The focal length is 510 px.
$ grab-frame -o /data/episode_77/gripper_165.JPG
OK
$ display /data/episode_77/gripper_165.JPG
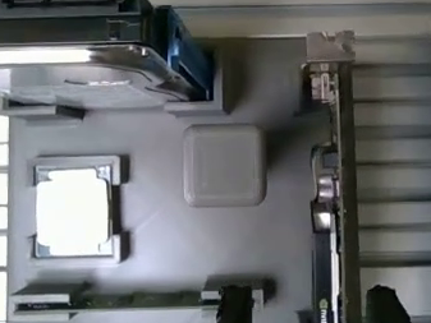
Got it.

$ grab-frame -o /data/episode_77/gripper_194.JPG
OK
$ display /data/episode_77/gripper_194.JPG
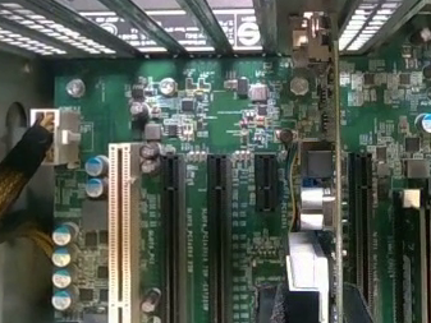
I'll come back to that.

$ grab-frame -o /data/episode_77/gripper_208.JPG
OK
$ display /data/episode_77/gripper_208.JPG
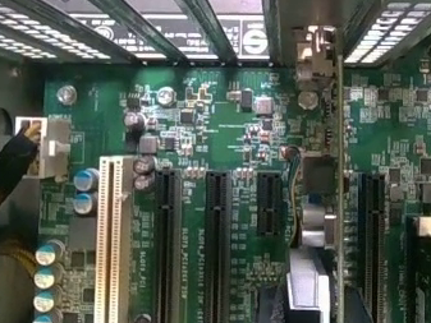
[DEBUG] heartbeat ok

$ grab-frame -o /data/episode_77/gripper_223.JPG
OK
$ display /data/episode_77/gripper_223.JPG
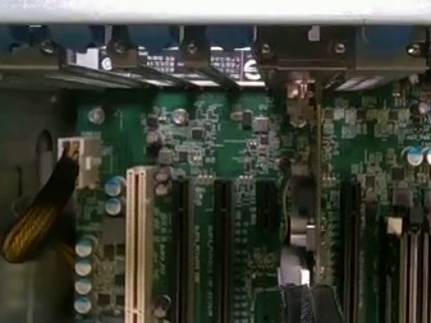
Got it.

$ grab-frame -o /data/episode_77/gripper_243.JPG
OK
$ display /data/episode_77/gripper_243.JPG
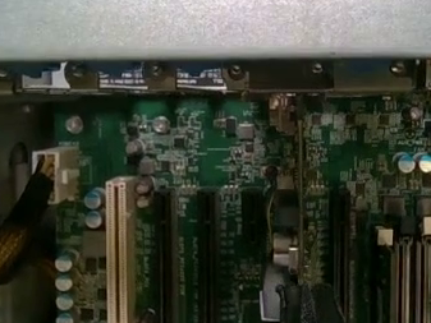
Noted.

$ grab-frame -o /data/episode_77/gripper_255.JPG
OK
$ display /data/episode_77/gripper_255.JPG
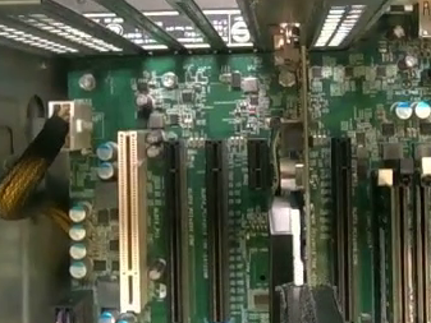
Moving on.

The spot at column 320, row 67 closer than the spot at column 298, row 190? No
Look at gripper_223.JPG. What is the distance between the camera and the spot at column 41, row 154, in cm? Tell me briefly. Somewhere near 24.3 centimetres.
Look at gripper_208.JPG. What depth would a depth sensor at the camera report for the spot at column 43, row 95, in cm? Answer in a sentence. The camera is 22.7 centimetres from the spot at column 43, row 95.
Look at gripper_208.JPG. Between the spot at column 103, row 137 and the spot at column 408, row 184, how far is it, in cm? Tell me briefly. Roughly 12.7 centimetres.
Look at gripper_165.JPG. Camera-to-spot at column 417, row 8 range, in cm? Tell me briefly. 30.5 centimetres or so.
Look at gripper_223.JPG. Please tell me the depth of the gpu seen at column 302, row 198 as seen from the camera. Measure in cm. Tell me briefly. Roughly 18.6 centimetres.
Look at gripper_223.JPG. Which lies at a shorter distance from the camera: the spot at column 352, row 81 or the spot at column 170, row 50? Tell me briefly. The spot at column 170, row 50, I think.
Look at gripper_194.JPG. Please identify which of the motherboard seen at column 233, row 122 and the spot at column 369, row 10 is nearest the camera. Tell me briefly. The spot at column 369, row 10, I think.
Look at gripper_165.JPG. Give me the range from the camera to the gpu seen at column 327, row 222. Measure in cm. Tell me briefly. It's 23.8 centimetres away.
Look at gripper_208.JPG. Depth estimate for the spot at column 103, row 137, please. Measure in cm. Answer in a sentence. The camera is 21.5 centimetres from the spot at column 103, row 137.
